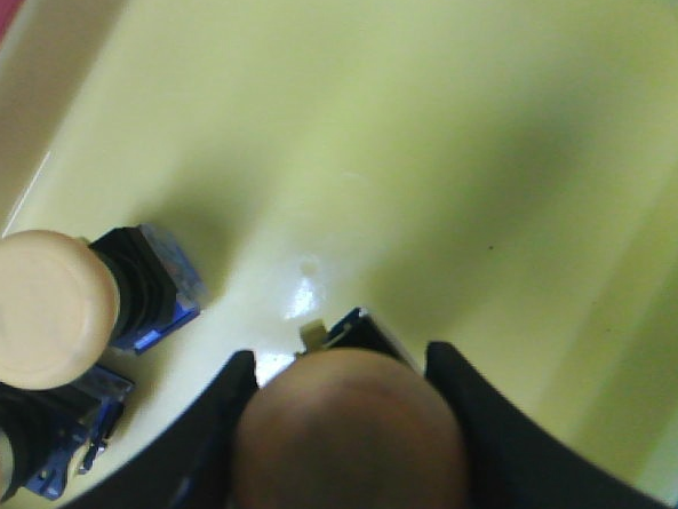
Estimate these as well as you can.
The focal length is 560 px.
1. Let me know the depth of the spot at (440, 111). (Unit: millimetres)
201mm
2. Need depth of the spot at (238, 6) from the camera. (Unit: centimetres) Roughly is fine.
21cm
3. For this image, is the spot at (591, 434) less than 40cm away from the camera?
yes
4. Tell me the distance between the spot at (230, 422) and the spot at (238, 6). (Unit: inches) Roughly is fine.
7in
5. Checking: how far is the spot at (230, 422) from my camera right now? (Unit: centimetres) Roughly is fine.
9cm
